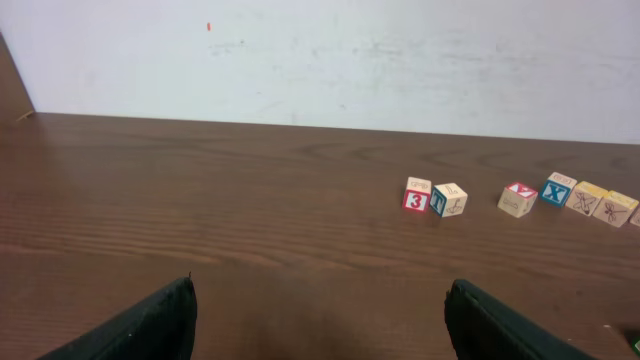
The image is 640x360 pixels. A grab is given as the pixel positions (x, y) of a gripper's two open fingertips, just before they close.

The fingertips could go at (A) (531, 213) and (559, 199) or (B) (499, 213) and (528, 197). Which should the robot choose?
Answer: B

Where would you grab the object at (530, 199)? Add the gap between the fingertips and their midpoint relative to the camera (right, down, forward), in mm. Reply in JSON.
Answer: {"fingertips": [[501, 190], [529, 223]], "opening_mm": 70, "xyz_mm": [246, 33, 413]}

